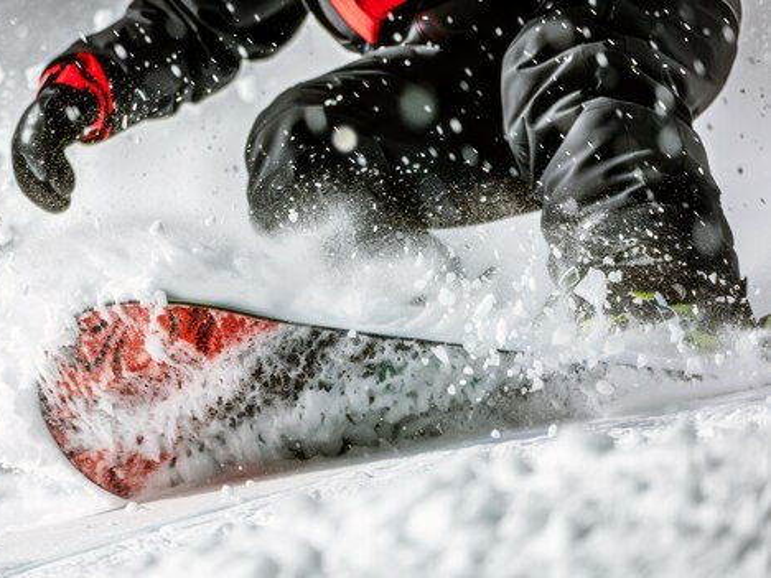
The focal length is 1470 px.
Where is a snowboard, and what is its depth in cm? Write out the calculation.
Pixel: (261, 392)
Endpoints: (43, 402), (597, 377)
Size in pixels = √((597 − 43)² + (402 − 377)²) = 555 px
True size ≈ 80.0 cm
Depth = focal length × true size ÷ size in pixels = 1470 × 80.0 ÷ 555 = 211.9 cm
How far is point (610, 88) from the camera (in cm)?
209.2
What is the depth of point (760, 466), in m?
1.390
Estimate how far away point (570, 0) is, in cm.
219.3
